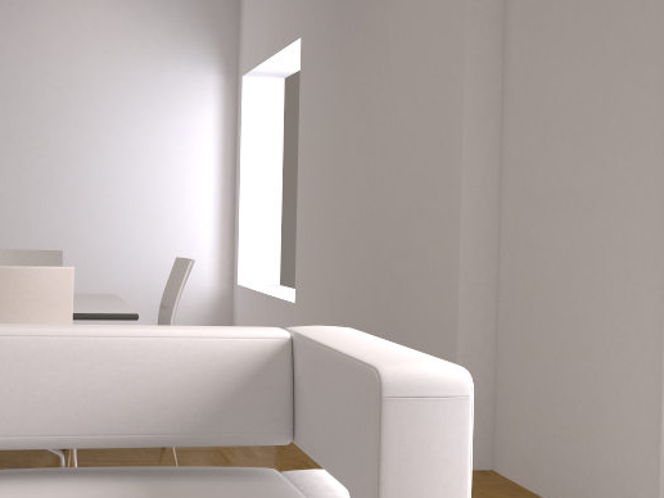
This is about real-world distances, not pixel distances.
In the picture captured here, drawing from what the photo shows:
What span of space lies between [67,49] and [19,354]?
27.2 feet

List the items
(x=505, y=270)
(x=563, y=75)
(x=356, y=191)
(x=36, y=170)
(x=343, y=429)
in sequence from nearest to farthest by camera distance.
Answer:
(x=343, y=429) < (x=563, y=75) < (x=505, y=270) < (x=356, y=191) < (x=36, y=170)

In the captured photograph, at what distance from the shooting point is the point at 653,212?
3968mm

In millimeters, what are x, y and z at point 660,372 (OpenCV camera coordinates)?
(1098, 415, 3910)

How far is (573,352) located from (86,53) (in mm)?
7008

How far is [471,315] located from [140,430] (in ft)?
9.52

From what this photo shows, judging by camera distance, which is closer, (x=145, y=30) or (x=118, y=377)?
(x=118, y=377)

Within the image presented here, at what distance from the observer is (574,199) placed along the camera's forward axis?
4.52 m

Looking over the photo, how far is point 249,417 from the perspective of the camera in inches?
101

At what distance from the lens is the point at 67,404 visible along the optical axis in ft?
8.12

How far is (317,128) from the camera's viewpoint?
773 cm

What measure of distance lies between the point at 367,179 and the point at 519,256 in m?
1.74

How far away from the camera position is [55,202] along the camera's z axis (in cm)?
1032

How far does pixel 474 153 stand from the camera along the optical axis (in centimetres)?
519

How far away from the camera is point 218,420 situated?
256cm

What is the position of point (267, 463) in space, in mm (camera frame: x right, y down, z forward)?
(-295, 982, 5205)

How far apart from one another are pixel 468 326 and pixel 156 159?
591 centimetres

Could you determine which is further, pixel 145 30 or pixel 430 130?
pixel 145 30

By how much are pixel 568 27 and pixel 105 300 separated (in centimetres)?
237

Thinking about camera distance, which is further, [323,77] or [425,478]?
[323,77]

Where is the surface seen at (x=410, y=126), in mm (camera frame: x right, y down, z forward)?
(399, -629, 5875)

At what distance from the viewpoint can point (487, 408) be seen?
17.2ft

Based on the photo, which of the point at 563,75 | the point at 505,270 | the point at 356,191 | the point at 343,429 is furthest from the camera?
the point at 356,191
